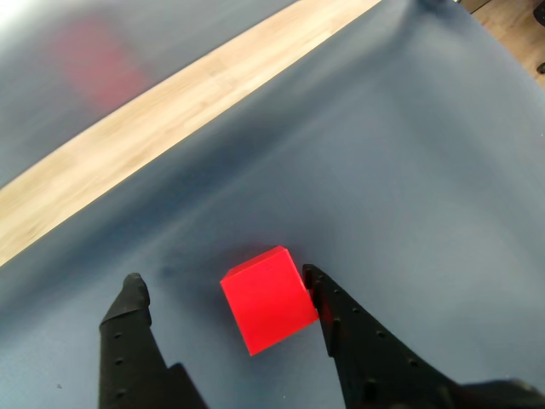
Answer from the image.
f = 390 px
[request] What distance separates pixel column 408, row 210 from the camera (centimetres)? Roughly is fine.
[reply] Maybe 17 cm.
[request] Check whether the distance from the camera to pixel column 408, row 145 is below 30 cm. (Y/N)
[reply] Y.
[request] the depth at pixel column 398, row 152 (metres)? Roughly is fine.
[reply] 0.18 m from the camera.
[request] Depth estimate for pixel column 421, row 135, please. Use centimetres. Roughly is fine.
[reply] 19 cm, roughly.
